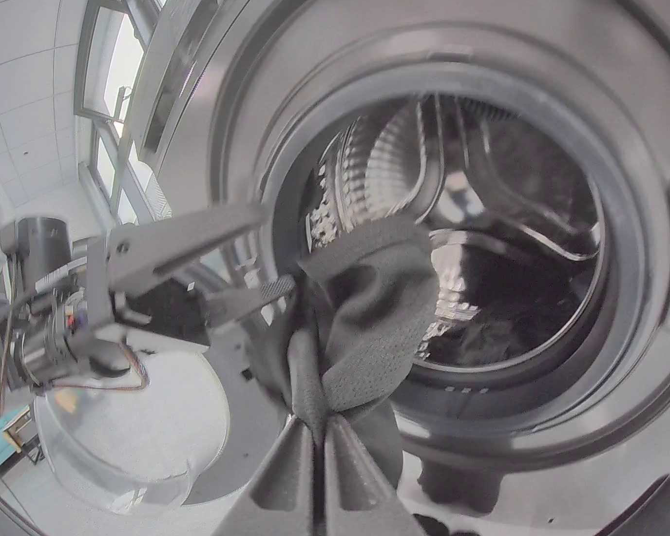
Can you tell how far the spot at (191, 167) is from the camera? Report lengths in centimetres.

24.1 cm

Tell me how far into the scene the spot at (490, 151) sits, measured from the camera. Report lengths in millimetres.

329 mm

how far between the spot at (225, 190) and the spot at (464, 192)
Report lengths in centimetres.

34.2 cm

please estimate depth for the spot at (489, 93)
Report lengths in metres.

0.097 m

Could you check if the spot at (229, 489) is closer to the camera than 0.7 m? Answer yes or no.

yes

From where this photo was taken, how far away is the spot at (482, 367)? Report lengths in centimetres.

26.8 cm

